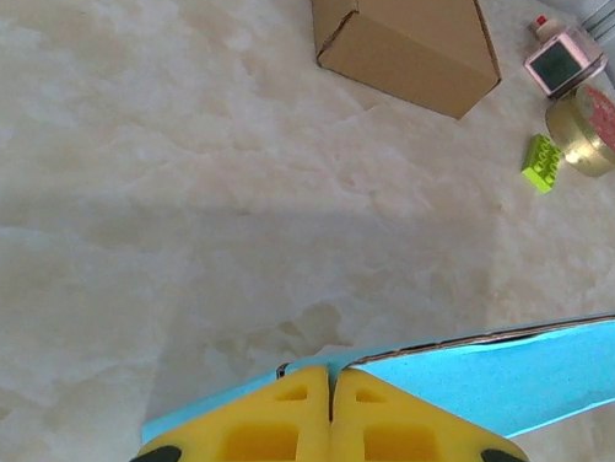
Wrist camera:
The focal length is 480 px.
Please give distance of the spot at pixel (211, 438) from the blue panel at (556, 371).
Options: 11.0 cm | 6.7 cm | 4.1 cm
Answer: 11.0 cm
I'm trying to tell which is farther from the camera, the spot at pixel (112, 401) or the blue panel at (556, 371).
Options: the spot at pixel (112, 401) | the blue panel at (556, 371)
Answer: the spot at pixel (112, 401)
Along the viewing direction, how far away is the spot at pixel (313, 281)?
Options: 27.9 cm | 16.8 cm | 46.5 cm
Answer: 27.9 cm
